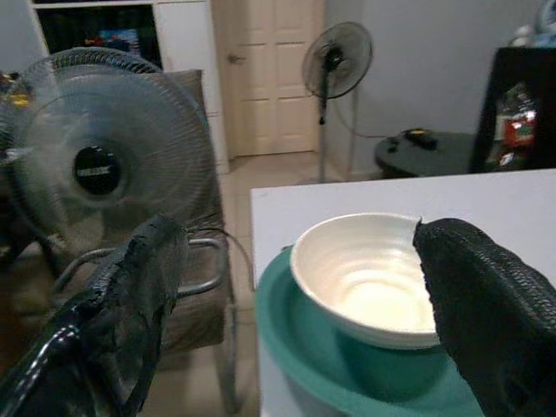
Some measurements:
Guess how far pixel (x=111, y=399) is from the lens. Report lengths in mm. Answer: About 63 millimeters.
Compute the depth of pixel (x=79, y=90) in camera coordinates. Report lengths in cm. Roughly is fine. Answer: I'd say 64 centimeters.
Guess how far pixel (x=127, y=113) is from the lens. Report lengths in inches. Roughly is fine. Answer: Close to 25 inches.
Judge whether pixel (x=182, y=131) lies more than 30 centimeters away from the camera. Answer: Yes
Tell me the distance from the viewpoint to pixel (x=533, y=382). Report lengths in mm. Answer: 61 millimeters.
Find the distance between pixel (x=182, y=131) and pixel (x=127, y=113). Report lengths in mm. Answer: Roughly 101 millimeters.
